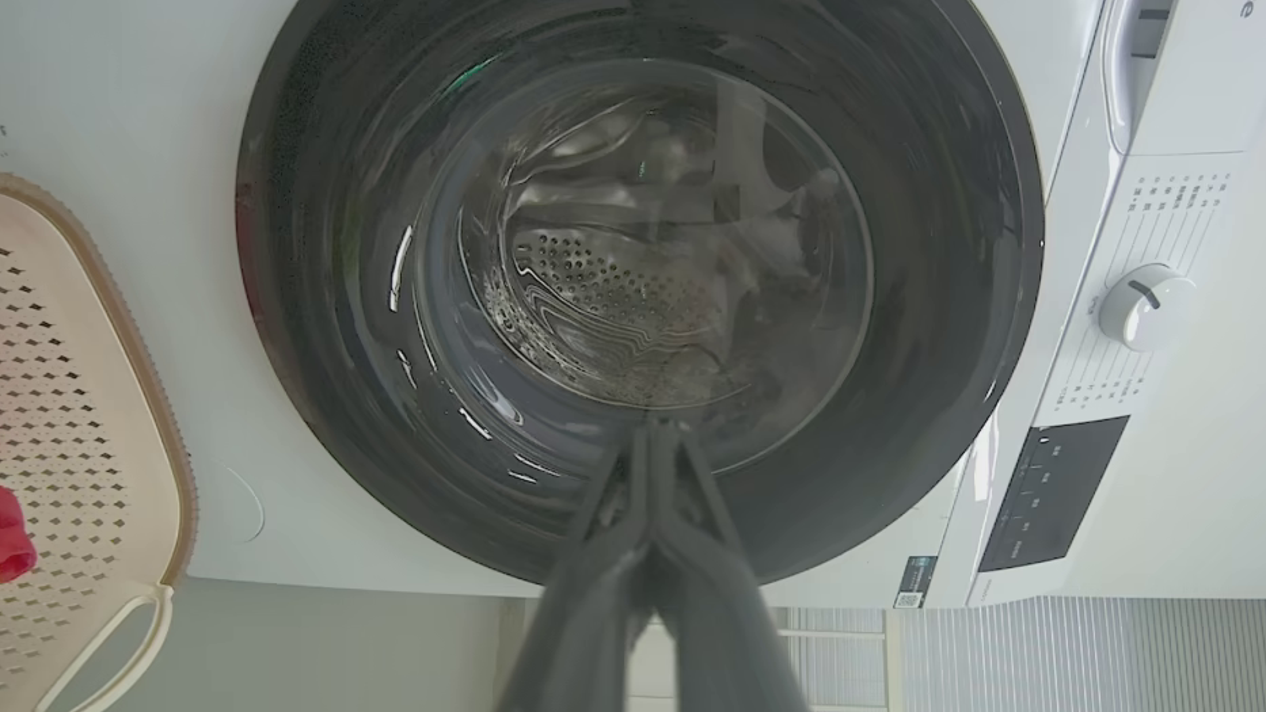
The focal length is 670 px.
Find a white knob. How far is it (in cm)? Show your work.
Location: (1147, 307)
Edges: (1128, 347), (1168, 266)
Size in the image = √((1168 − 1128)² + (347 − 266)²) = 90 px
Actual size ≈ 5.7 cm
Distance = focal length × actual size ÷ size in the image = 670 × 5.7 ÷ 90 = 42.4 cm
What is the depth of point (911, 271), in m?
0.418
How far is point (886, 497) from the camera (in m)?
0.484
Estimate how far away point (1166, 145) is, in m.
0.394
